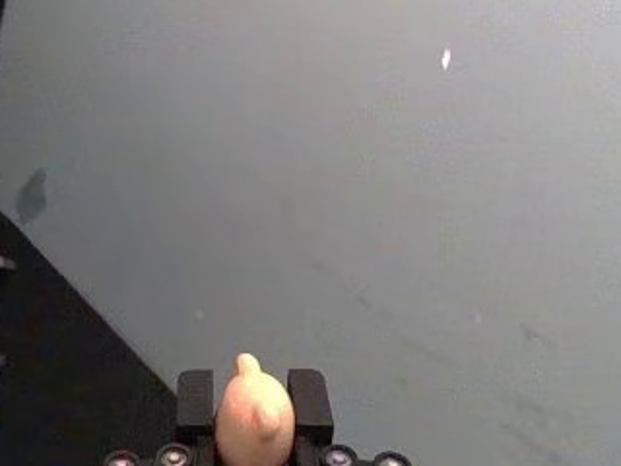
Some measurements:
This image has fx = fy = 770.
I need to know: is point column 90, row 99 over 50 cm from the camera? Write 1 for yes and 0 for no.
1
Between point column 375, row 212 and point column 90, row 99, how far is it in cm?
41.0
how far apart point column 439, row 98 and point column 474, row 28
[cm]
5.2
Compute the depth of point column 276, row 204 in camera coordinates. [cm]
63.5
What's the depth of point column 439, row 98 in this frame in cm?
53.6
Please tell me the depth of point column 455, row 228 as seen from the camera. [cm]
52.8
